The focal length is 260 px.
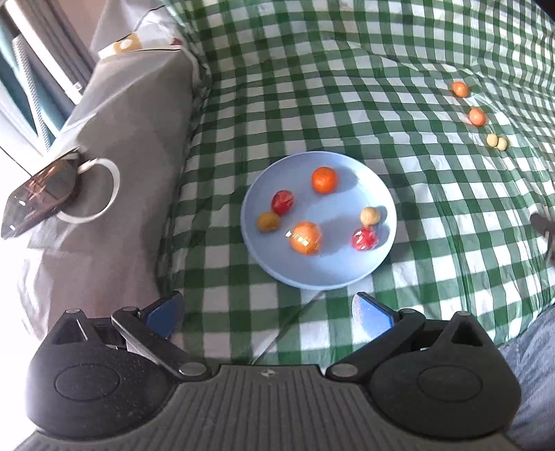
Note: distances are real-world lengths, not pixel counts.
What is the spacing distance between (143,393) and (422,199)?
1.269ft

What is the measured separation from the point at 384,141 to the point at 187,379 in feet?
1.405

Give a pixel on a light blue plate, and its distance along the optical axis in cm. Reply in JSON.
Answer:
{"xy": [347, 274], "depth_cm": 29.0}

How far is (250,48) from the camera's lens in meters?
0.474

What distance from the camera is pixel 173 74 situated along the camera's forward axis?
357 mm

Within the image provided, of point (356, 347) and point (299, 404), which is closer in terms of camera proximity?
point (299, 404)

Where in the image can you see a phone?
(38, 194)

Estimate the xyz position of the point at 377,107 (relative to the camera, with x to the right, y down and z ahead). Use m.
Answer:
(0.199, -0.231, 0.412)

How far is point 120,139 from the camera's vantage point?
0.894 feet

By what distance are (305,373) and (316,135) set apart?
0.403 m

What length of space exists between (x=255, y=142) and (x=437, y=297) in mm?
360

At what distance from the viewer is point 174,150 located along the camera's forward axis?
0.369m

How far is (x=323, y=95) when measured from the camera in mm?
441

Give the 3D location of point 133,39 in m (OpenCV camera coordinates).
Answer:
(-0.304, -0.425, 0.393)

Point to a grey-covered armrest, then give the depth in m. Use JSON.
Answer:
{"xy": [114, 146], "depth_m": 0.265}

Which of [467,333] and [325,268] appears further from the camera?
[325,268]

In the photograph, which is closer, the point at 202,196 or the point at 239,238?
the point at 239,238

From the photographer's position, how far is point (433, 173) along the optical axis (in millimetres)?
344

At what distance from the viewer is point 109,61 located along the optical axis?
32.5cm

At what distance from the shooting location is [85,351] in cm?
5.4
